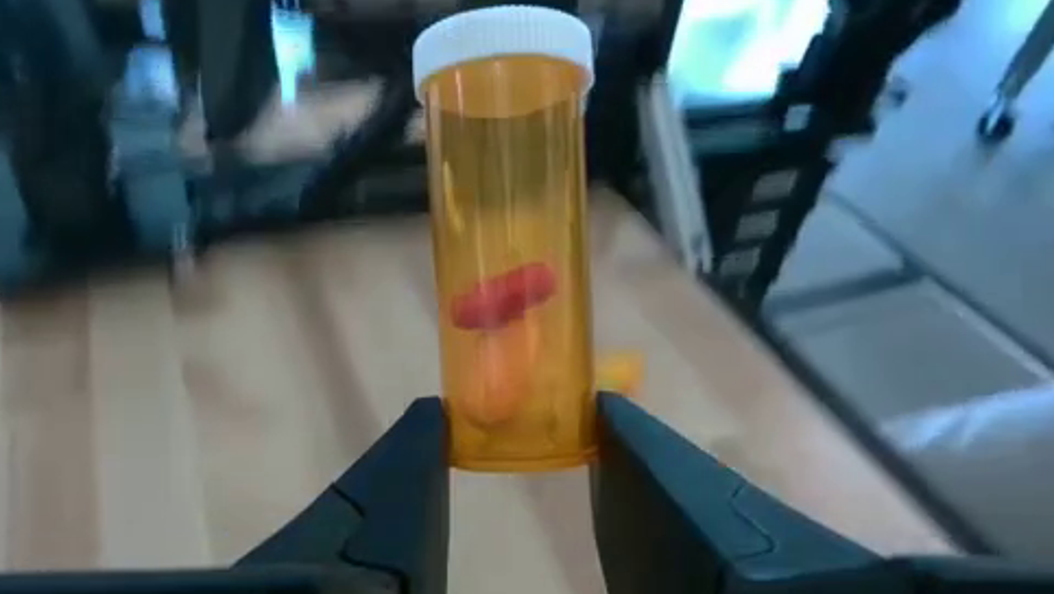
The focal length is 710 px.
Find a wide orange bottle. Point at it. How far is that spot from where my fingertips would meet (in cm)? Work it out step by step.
Where the fingertips would meet: pixel (511, 432), depth ≈ 11.0 cm
Wide orange bottle: pixel (505, 57), depth ≈ 9.7 cm
Ahead = object depth - fingertip depth = 9.7 - 11.0 = -1.3 cm
Right of the fingertips ≈ -0.2 cm
Down from the fingertips ≈ -5.3 cm
Distance = √(ahead² + right² + down²) = √((-1.3)² + (-0.2)² + (-5.3)²) = 5.5 cm
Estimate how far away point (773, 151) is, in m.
0.578
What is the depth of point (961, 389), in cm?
156.2
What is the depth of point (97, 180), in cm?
39.6
